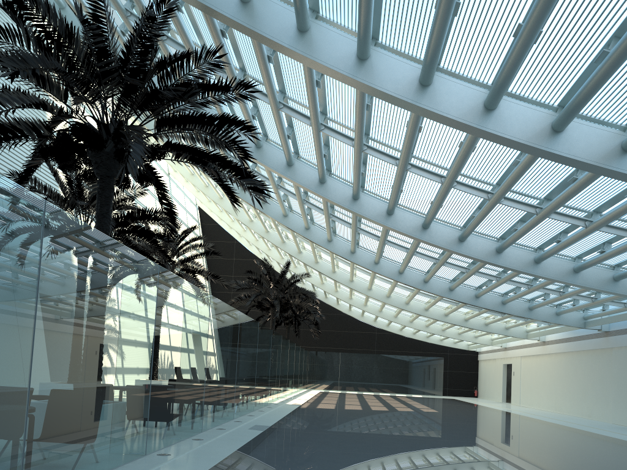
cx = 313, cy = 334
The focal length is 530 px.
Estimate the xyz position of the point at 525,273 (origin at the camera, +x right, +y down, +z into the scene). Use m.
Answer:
(5.25, -1.52, 13.25)

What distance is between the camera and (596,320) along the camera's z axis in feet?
59.3

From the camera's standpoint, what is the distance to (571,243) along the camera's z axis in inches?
440

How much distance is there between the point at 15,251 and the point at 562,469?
7.87 metres

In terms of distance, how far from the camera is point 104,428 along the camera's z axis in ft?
19.7

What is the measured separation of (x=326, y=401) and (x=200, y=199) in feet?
53.5

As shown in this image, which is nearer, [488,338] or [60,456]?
[60,456]

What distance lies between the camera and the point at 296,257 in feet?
85.0

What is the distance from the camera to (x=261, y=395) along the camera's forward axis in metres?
17.1

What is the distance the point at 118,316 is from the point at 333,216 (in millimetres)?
11484

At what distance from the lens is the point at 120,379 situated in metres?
6.37

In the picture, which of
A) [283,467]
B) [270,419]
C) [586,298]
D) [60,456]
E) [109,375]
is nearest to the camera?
[60,456]

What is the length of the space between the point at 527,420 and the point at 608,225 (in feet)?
31.7

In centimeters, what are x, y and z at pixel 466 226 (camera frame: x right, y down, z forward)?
(382, -269, 1334)

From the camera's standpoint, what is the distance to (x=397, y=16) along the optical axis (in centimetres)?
690

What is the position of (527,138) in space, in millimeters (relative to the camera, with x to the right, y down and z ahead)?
(2919, -2679, 7281)

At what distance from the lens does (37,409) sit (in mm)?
4678

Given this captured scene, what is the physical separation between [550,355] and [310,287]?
1809 cm

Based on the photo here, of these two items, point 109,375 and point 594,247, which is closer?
point 109,375

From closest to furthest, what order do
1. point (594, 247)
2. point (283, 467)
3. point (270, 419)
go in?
1. point (283, 467)
2. point (594, 247)
3. point (270, 419)

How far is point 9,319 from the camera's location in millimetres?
4242

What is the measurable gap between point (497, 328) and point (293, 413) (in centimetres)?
1300

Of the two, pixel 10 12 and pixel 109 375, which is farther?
pixel 10 12
